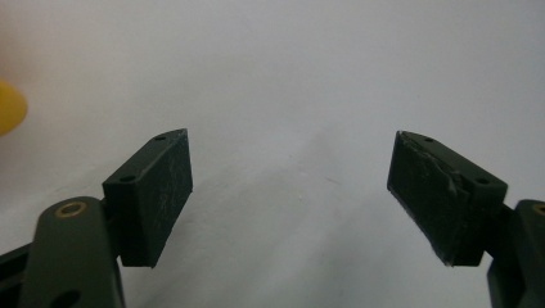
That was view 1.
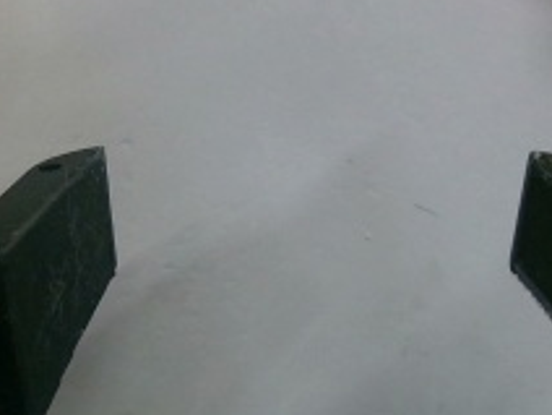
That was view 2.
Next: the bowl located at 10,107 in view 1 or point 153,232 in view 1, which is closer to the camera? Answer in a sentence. From the camera's viewpoint, the closer of the bowl located at 10,107 in view 1 and point 153,232 in view 1 is point 153,232 in view 1.
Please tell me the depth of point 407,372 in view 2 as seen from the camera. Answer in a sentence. The estimated depth of point 407,372 in view 2 from the camera is 12.7cm.
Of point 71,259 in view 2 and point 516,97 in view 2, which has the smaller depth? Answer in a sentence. For point 71,259 in view 2 versus point 516,97 in view 2, closer to the camera is point 71,259 in view 2.
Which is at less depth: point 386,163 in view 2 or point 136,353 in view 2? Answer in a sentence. Out of point 386,163 in view 2 and point 136,353 in view 2, closest to the camera is point 136,353 in view 2.
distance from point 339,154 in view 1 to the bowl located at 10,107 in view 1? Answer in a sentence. A straight line from point 339,154 in view 1 to the bowl located at 10,107 in view 1 would be 14.8cm long.
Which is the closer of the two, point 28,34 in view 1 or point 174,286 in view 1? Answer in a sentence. In the comparison between point 28,34 in view 1 and point 174,286 in view 1, the closer to the camera is point 174,286 in view 1.
